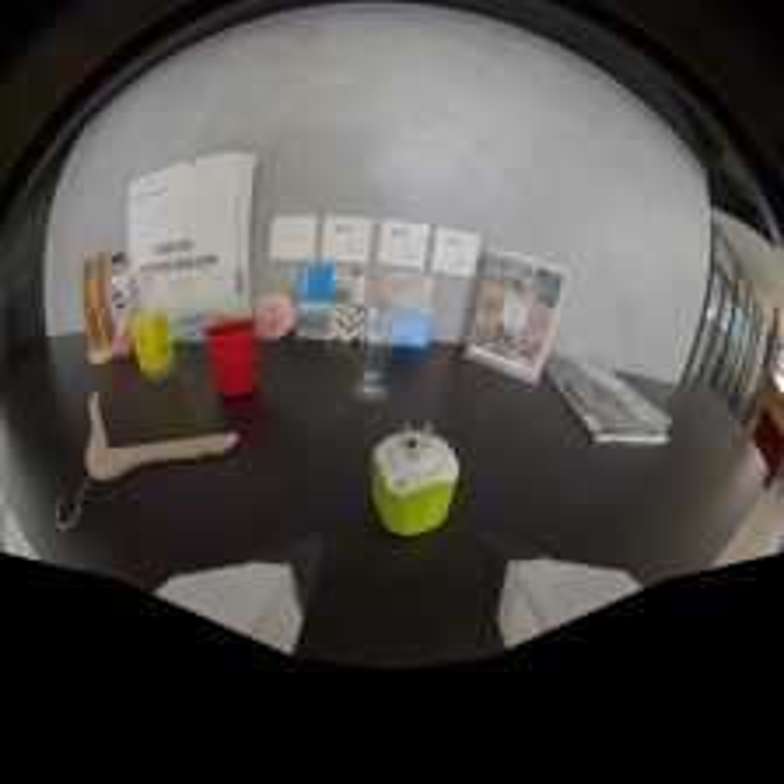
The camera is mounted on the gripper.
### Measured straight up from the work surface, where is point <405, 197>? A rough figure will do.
about 28 cm

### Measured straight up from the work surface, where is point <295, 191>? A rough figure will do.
about 28 cm

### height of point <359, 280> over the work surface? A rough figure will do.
about 11 cm

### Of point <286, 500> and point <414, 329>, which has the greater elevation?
point <414, 329>

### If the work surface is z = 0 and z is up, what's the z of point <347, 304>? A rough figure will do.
about 7 cm

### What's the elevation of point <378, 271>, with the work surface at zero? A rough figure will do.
about 13 cm

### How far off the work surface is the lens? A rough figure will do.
about 22 cm

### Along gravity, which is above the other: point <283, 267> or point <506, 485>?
point <283, 267>

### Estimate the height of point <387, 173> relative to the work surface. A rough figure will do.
about 32 cm

